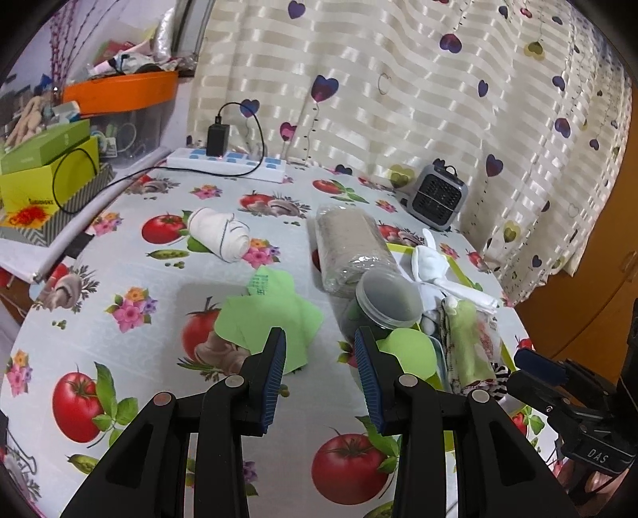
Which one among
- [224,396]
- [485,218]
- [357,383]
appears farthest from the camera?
[485,218]

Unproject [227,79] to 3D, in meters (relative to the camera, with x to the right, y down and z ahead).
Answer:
(-0.203, -0.427, 0.398)

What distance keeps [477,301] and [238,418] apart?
0.315 m

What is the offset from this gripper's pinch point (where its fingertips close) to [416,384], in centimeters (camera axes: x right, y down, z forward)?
(3.4, 0.4, -5.7)

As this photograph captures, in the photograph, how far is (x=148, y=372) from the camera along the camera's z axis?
6.30 inches

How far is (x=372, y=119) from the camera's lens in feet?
1.587

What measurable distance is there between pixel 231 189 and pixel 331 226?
0.218 meters

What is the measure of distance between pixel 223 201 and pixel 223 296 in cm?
19.6

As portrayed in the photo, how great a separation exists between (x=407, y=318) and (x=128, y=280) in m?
0.293

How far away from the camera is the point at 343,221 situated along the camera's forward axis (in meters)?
0.297

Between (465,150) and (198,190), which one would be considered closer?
(198,190)

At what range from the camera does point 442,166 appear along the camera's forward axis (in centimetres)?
56.7

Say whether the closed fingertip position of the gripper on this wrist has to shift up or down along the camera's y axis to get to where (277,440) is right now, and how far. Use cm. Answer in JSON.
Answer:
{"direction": "down", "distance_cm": 9.8}

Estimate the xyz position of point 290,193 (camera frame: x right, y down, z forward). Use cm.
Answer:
(-5.3, -14.4, 44.2)

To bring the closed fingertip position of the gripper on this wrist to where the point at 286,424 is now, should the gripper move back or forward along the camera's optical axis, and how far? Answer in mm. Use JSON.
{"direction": "forward", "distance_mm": 38}

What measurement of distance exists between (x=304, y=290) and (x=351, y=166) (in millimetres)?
435

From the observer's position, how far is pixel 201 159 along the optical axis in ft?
1.359

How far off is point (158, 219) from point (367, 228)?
11.34 inches

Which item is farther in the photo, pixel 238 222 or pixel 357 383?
pixel 238 222

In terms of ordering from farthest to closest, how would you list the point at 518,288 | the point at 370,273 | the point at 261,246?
the point at 518,288, the point at 261,246, the point at 370,273

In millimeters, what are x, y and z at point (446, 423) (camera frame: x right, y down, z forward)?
(42, 51, 62)

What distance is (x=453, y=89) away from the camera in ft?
1.352

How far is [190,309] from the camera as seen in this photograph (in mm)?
218

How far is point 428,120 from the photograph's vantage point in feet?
1.588

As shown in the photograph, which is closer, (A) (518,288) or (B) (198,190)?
(B) (198,190)

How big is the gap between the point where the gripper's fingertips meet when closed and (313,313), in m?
0.128

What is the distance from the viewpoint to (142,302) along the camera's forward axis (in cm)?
20.3
